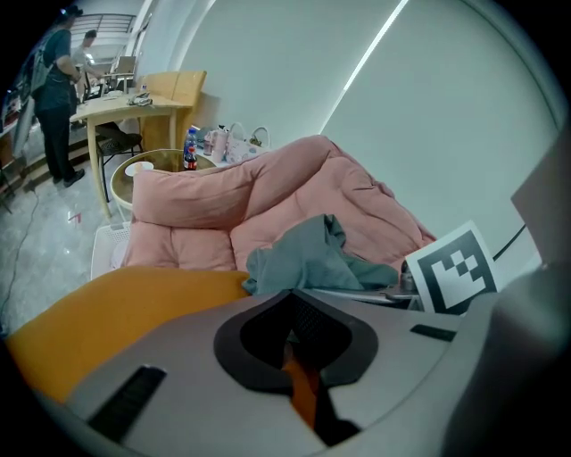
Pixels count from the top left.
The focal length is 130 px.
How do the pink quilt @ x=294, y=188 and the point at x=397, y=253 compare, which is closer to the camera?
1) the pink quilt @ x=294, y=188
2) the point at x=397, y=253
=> 2
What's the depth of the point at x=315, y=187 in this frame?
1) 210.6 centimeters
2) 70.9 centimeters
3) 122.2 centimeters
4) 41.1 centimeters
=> 4
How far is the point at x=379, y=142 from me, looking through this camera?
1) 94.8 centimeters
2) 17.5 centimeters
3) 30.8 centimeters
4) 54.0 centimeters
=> 4
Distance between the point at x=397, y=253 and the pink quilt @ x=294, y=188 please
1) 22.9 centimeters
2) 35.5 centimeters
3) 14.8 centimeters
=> 2
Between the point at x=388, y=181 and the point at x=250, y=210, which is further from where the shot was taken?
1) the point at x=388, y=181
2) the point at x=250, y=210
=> 1
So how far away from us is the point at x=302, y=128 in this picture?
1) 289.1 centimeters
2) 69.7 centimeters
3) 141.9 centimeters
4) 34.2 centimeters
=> 2
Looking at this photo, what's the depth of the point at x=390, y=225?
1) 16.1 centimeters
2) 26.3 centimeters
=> 2
